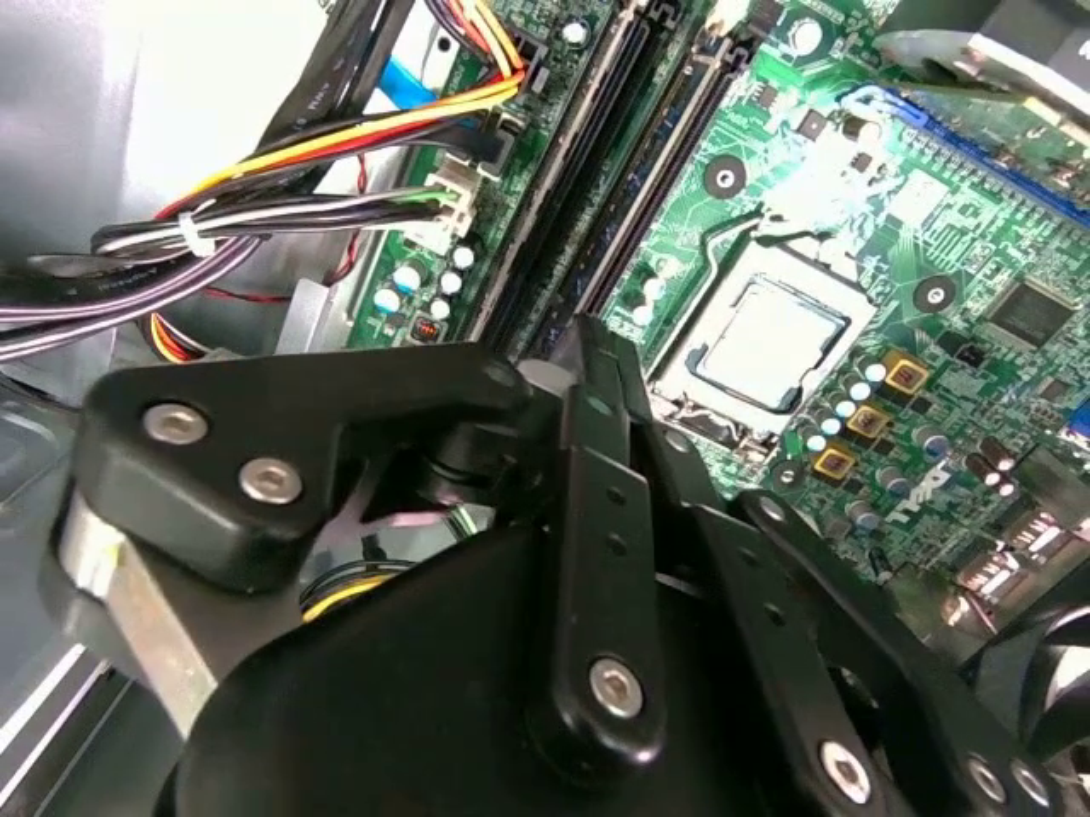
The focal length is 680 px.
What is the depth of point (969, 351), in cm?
20.0
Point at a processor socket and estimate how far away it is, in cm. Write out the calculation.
Position in the image: (770, 332)
Opposite edges: (715, 413), (818, 265)
Size in pixels = sqrt((818 - 715)^2 + (413 - 265)^2) = 180 px
Real size: about 5.5 cm
Distance = focal length * real size / size in pixels = 680 * 5.5 / 180 = 20.8 cm
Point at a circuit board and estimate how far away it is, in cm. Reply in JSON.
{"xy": [951, 256], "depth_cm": 19.6}
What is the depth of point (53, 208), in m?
0.22
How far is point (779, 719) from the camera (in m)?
0.07
